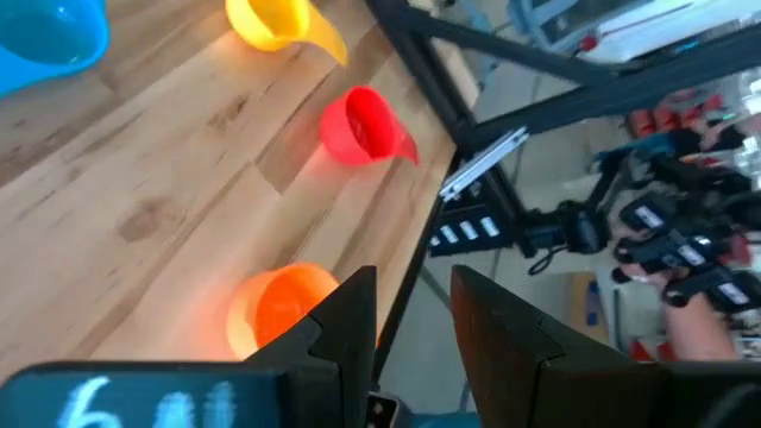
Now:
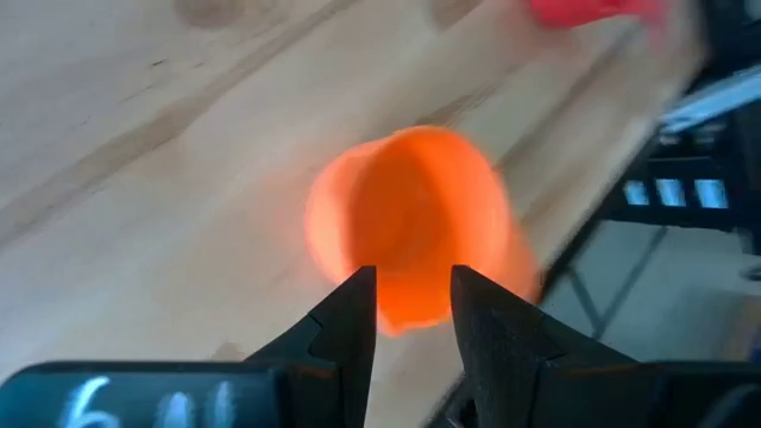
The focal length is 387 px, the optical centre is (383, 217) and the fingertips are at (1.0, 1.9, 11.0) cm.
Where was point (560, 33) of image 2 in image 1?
[357, 167]
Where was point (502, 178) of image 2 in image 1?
[338, 279]
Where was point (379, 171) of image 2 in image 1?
[265, 293]
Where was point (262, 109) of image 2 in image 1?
[182, 278]
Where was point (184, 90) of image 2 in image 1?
[132, 283]
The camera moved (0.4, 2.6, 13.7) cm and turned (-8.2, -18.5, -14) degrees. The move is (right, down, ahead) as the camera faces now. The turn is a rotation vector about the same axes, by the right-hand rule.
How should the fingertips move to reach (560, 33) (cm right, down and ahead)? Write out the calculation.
In image 1: (357, 167)
Lens distortion: small
Without the rotation = (357, 167) rotated by (8.2, 18.5, 14) degrees = (506, 117)
Shift in y = 117 - 33 = 84 px
Pixels from centre = 117 - 217 = -100 px
Depth = (focal length * move down - pixels from centre * move ahead) / shift = (387 * 2.6 - (-100) * 13.7) / 84 = (1006.2 - (-1370)) / 84 = 2376.2 / 84 = 28.3 cm
Right of the camera ~ 13.2 cm
Down from the camera ~ -13.6 cm
Offset = (right, down, depth) - fingertips = (13.2, -13.6, 28.3) - (1.0, 1.9, 11.0) = (12.2, -15.5, 17.3) cm
Between the fingers? no
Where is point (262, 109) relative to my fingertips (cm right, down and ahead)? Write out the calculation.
In image 1: (182, 278)
Lens distortion: small
Without the rotation = (182, 278) rotated by (8.2, 18.5, 14) degrees = (320, 188)
Shift in y = 188 - 109 = 79 px
Pixels from centre = 188 - 217 = -29 px
Depth = (focal length * move down - pixels from centre * move ahead) / shift = (387 * 2.6 - (-29) * 13.7) / 79 = (1006.2 - (-397.3)) / 79 = 1403.5 / 79 = 17.8 cm
Right of the camera = (x - centre x) * depth / focal length = (262 - 383) * 17.8 / 387 = -5.6 cm
Down from the camera = (y - centre y) * depth / focal length = (109 - 217) * 17.8 / 387 = -5.0 cm
Offset = (right, down, depth) - fingertips = (-5.6, -5.0, 17.8) - (1.0, 1.9, 11.0) = (-6.6, -6.9, 6.8) cm
Between the fingers? no
